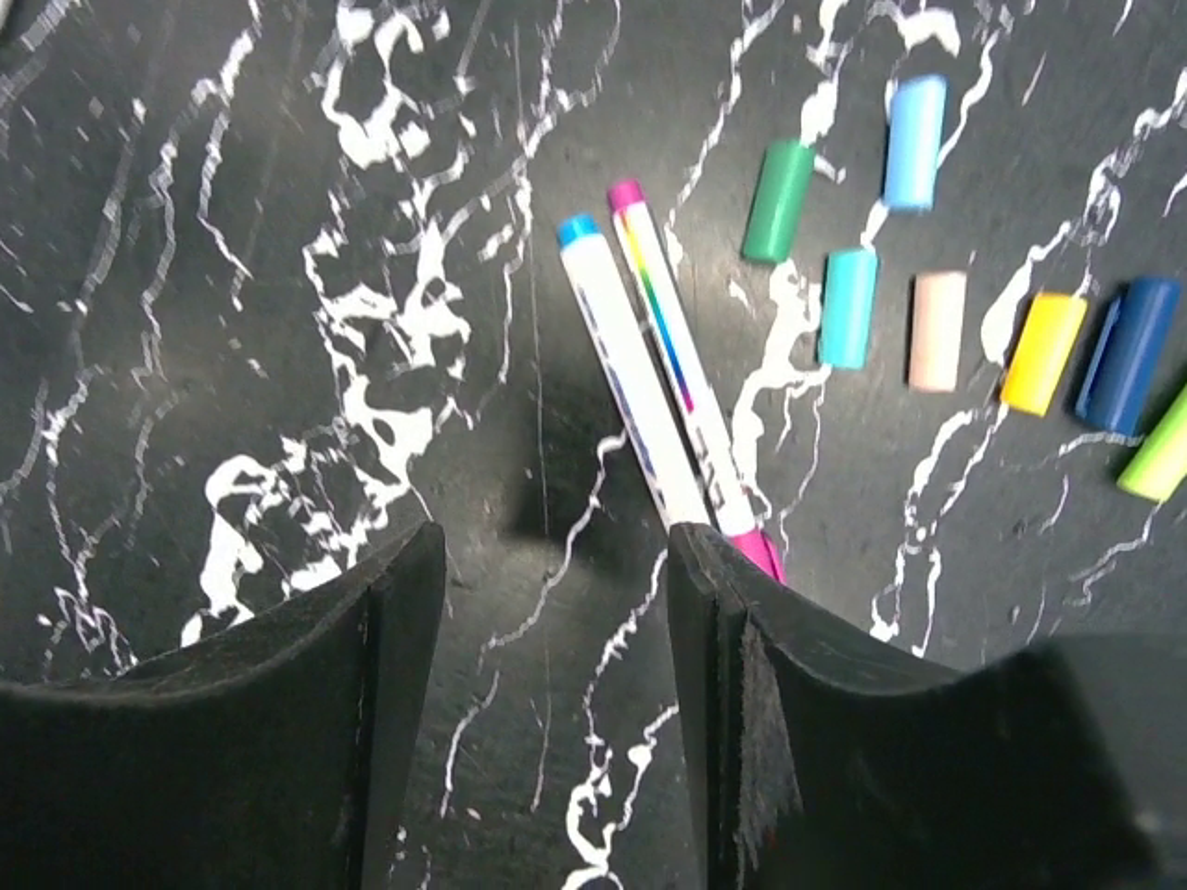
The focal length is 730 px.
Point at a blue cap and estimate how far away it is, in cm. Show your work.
Pixel: (1139, 316)
Opposite edges: (1102, 429), (1150, 277)
Size in pixels = √((1150 − 1102)² + (429 − 277)²) = 159 px
Actual size ≈ 4.1 cm
Depth = focal length × actual size / size in pixels = 730 × 4.1 / 159 = 18.8 cm
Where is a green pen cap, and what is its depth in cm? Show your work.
Pixel: (789, 162)
Opposite edges: (764, 261), (794, 141)
Size in pixels = √((794 − 764)² + (261 − 141)²) = 124 px
Actual size ≈ 3.1 cm
Depth = focal length × actual size / size in pixels = 730 × 3.1 / 124 = 18.2 cm
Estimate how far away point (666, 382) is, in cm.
20.5
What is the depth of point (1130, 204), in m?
0.192
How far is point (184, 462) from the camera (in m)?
0.219
